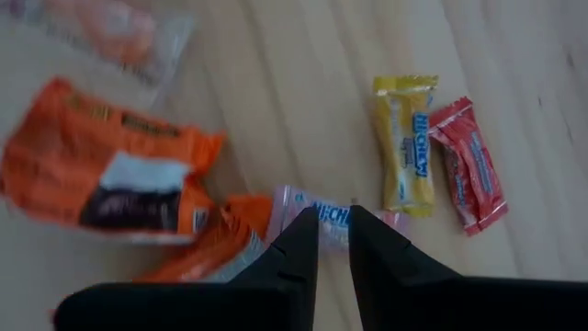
Suppose the image is cut in two down the middle and only the left piece is saved. Is the yellow candy at [402, 92] in the saved piece?
no
Would the yellow candy at [402, 92] get closer to the centre if the camera's view shifted left?
no
